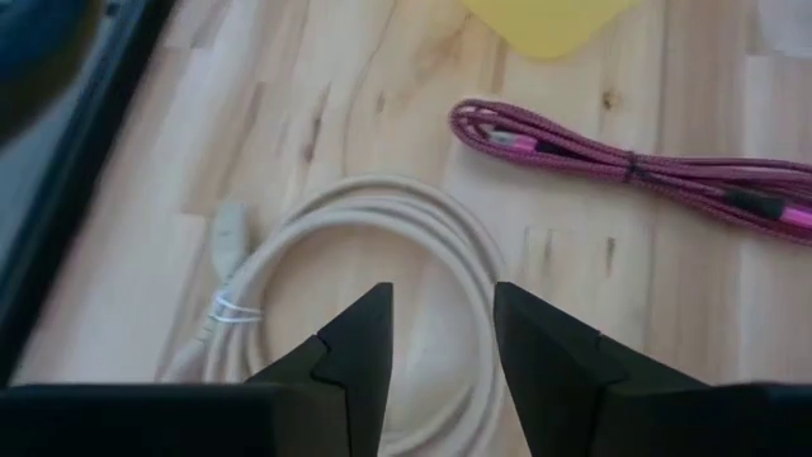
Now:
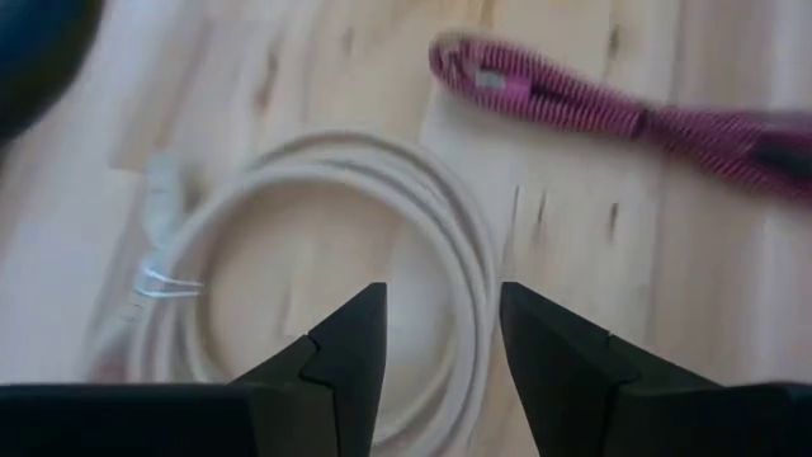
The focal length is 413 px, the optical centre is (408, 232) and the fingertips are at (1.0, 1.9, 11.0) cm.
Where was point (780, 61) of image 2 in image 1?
[750, 115]
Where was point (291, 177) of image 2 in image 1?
[335, 221]
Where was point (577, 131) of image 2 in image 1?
[579, 178]
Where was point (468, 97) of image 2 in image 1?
[484, 151]
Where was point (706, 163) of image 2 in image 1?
[688, 203]
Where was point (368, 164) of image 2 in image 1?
[400, 208]
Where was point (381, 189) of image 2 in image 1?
[411, 230]
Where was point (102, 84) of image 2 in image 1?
[172, 142]
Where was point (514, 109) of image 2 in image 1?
[524, 161]
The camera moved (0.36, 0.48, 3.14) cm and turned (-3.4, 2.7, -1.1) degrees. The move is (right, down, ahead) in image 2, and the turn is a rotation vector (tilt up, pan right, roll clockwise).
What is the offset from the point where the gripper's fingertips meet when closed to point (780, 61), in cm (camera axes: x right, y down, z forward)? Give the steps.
In image 1: (750, 115)
Lens distortion: small
Corrected for the turn = (750, 115) rotated by (3.4, -2.7, 1.1) degrees = (726, 99)
Disparity in x = 726 - 780 = -54 px
Pixels from centre = 726 - 408 = 318 px
Depth = (focal length * move right - pixels from centre * move ahead) / disparity = (413 * 0.36 - 318 * 3.14) / (-54) = (148.68 - 998.52) / (-54) = -849.84 / (-54) = 15.7 cm
Right of the camera ≈ 14.3 cm
Down from the camera ≈ -6.6 cm
Offset = (right, down, depth) - fingertips = (14.3, -6.6, 15.7) - (1.0, 1.9, 11.0) = (13.3, -8.5, 4.7) cm
Between the fingers? no
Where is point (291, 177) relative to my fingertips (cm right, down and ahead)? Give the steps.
In image 1: (335, 221)
Lens distortion: small
Corrected for the turn = (335, 221) rotated by (3.4, -2.7, 1.1) degrees = (315, 195)
Disparity in x = 315 - 291 = 24 px
Pixels from centre = 315 - 408 = -93 px
Depth = (focal length * move right - pixels from centre * move ahead) / disparity = (413 * 0.36 - (-93) * 3.14) / 24 = (148.68 - (-292.02)) / 24 = 440.7 / 24 = 18.4 cm
Right of the camera = (x - centre x) * depth / focal length = (291 - 408) * 18.4 / 413 = -5.2 cm
Down from the camera = (y - centre y) * depth / focal length = (177 - 232) * 18.4 / 413 = -2.5 cm
Offset = (right, down, depth) - fingertips = (-5.2, -2.5, 18.4) - (1.0, 1.9, 11.0) = (-6.2, -4.4, 7.4) cm
Between the fingers? no
